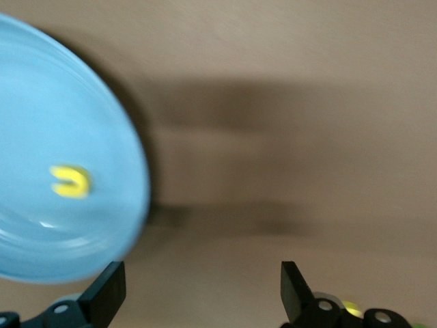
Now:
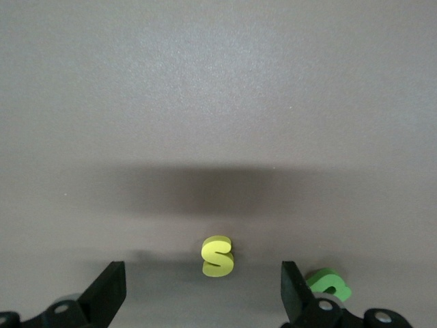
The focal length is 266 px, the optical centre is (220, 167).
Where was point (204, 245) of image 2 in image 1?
hidden
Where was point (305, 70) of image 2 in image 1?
out of view
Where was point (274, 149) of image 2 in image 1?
[402, 254]
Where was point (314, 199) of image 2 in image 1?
[423, 285]
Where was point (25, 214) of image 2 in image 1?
[218, 284]
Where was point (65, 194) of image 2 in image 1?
[247, 274]
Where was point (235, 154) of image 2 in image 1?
[372, 256]
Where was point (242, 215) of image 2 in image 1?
[368, 290]
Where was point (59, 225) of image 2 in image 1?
[240, 290]
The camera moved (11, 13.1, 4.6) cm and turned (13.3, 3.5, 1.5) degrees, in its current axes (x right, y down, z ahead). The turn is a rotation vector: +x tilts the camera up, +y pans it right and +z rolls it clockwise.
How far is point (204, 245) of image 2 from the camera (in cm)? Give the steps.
Match in image 1: hidden, so can't triangulate
Depth ≈ 16.5 cm
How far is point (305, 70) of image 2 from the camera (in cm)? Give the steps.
Match in image 1: out of view, so can't triangulate
Depth ≈ 15.6 cm
